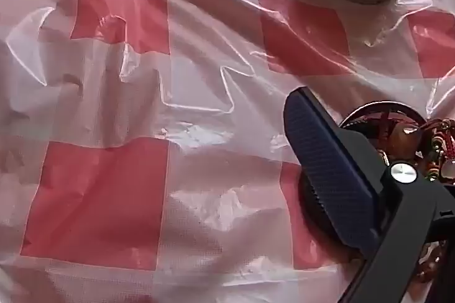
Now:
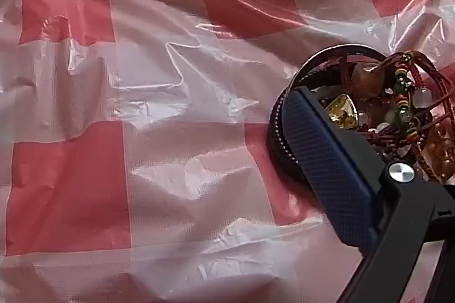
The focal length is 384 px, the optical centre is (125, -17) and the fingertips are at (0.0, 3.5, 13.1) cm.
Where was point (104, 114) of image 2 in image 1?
[151, 130]
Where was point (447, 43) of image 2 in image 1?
out of view
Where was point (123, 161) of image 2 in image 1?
[163, 182]
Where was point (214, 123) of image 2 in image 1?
[255, 157]
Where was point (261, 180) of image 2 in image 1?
[289, 222]
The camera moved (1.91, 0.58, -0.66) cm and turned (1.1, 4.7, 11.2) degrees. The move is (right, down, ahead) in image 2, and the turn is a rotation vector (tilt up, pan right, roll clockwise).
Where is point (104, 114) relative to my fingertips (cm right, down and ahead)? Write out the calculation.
Match in image 1: (151, 130)
Lens distortion: too large to triangulate
Estimated depth ≈ 15.7 cm
Right of the camera ≈ -0.9 cm
Down from the camera ≈ 5.6 cm
Offset = (right, down, depth) - fingertips = (-0.9, 5.6, 15.7) - (0.0, 3.5, 13.1) = (-0.9, 2.1, 2.6) cm
Would closing now pinch that exact spot? no
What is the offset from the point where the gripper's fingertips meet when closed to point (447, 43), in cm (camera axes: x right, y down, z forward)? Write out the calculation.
Match in image 1: out of view, so can't triangulate
Estimated depth ≈ 16.8 cm
Right of the camera ≈ 19.4 cm
Down from the camera ≈ 3.6 cm
Offset = (right, down, depth) - fingertips = (19.4, 3.6, 16.8) - (0.0, 3.5, 13.1) = (19.4, 0.1, 3.7) cm
Would closing now pinch that exact spot? no
